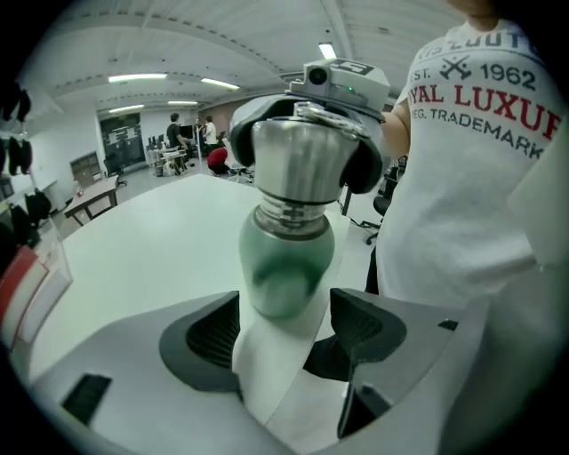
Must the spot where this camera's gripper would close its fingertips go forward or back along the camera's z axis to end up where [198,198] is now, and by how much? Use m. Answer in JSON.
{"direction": "forward", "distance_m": 0.211}

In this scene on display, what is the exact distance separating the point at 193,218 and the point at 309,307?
271 millimetres

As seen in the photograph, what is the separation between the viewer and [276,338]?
104 mm

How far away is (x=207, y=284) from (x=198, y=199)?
0.261m

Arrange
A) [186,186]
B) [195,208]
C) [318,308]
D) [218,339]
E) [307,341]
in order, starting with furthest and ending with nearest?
[186,186]
[195,208]
[318,308]
[307,341]
[218,339]

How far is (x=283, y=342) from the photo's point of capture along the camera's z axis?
0.333 feet

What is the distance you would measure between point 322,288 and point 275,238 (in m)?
0.109

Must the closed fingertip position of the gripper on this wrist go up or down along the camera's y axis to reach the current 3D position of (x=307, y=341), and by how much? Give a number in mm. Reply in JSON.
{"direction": "down", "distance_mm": 57}

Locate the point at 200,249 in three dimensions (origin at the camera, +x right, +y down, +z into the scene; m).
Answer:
(-0.132, 0.037, 0.189)

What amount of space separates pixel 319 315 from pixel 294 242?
98 mm

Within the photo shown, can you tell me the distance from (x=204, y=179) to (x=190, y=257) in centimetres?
37.4

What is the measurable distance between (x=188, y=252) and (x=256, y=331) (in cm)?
15.2

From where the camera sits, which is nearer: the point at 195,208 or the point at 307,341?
the point at 307,341

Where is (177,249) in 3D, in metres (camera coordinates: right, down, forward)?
(-0.172, 0.038, 0.179)

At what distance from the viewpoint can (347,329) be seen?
0.174 ft

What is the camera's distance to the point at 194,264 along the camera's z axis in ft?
0.539

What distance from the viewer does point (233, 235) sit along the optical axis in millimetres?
221

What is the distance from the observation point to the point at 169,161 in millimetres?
3008

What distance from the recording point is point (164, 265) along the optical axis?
0.151 meters

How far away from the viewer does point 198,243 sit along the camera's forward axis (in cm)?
19.6

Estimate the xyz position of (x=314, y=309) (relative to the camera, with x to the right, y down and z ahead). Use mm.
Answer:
(32, 92, 131)

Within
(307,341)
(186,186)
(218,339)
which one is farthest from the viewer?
(186,186)

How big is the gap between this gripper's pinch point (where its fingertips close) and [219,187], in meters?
0.393

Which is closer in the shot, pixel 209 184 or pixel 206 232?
pixel 206 232

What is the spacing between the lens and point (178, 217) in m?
0.246

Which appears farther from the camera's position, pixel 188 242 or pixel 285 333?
pixel 188 242

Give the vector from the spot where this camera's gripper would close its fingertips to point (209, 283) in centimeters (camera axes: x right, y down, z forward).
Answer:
(-10.1, 1.8, 3.5)
